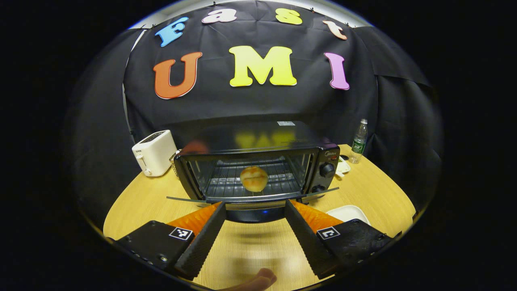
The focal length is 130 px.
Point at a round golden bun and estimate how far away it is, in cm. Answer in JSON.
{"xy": [253, 178], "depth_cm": 28.3}
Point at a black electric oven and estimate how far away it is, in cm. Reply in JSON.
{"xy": [258, 137], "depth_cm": 26.5}
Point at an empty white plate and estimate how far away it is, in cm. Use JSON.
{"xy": [347, 211], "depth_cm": 23.9}
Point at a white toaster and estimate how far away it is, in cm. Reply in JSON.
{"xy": [155, 152], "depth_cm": 36.7}
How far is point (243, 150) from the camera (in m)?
0.213
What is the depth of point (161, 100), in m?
0.483
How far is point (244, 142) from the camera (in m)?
0.245
